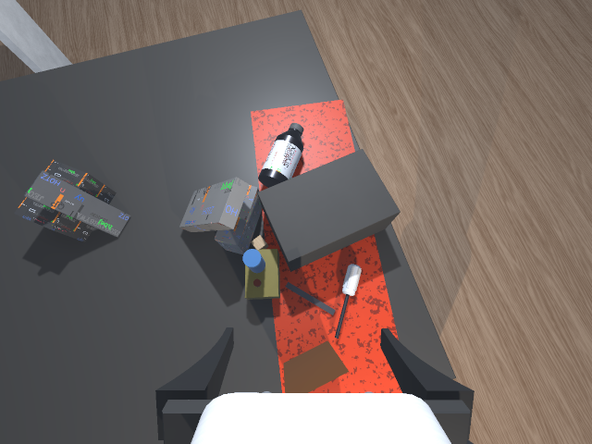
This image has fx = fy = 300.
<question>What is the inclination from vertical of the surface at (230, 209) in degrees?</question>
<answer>47 deg</answer>
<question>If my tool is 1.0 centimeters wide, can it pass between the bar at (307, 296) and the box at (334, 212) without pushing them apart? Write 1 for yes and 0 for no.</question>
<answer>1</answer>
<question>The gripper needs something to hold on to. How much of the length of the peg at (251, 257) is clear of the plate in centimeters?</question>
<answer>6.2 centimeters</answer>
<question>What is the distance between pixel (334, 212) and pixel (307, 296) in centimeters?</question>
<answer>16.4 centimeters</answer>
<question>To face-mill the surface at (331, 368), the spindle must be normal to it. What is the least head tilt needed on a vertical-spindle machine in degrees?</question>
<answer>79 deg</answer>
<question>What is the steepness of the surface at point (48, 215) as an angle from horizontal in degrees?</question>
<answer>0 deg</answer>
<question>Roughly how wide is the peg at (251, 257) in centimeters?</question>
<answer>2.9 centimeters</answer>
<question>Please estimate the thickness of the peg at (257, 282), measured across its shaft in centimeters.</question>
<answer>1.3 centimeters</answer>
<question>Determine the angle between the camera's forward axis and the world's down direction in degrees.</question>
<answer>18 deg</answer>
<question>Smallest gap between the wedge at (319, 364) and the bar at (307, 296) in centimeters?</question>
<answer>4.3 centimeters</answer>
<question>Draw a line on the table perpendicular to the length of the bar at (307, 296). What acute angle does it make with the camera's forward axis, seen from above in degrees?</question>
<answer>30 deg</answer>
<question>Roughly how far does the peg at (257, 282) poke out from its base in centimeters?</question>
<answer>0.8 centimeters</answer>
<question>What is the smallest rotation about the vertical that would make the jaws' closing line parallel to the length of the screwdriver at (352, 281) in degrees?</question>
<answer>73 deg</answer>
